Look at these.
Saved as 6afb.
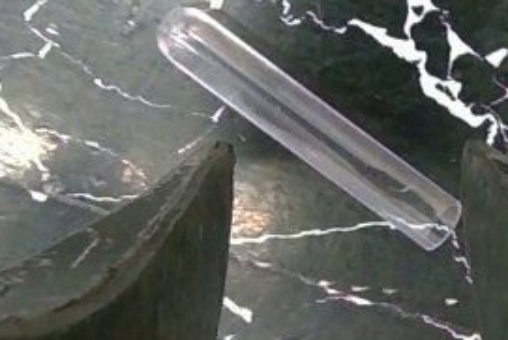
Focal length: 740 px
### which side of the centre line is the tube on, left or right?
right

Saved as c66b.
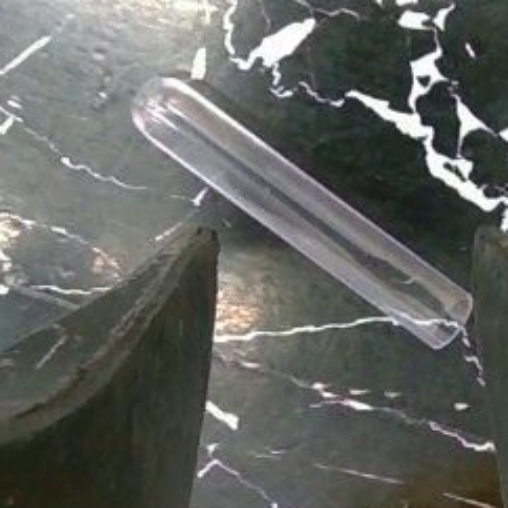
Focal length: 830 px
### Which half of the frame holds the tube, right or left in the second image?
right

